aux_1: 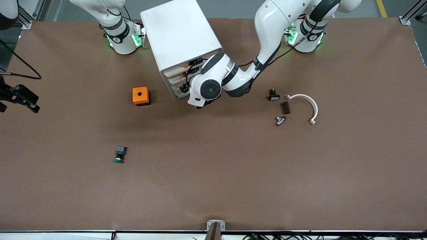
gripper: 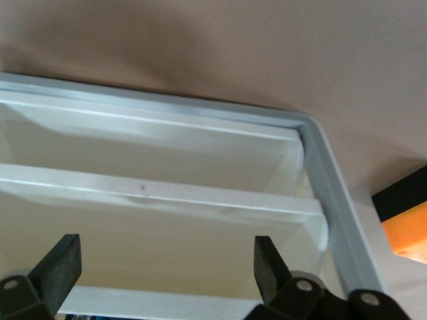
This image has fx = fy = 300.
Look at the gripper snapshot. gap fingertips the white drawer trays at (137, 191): 1.6 inches
